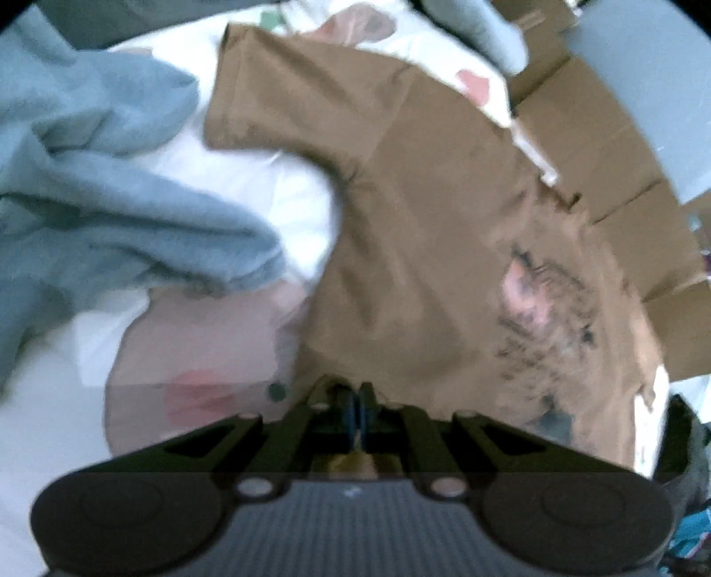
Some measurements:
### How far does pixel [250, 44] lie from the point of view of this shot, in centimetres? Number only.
23.1

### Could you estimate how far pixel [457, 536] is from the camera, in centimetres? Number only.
4.3

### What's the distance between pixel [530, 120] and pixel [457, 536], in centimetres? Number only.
76.2

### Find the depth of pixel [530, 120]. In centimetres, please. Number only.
54.4

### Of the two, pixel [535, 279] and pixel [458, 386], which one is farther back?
pixel [535, 279]

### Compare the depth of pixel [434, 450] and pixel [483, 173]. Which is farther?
pixel [483, 173]

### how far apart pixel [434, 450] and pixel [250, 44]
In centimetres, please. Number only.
35.3

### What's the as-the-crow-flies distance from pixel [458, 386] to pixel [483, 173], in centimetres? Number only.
24.4

